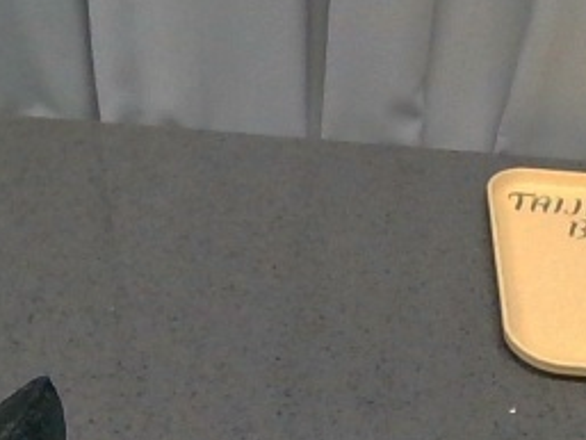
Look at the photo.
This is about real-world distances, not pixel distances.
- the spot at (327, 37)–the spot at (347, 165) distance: 10 cm
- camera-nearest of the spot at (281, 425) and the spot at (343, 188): The spot at (281, 425)
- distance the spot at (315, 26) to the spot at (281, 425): 35 cm
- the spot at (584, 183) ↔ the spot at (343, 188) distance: 19 cm
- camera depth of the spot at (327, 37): 71 cm
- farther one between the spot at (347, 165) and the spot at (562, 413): The spot at (347, 165)
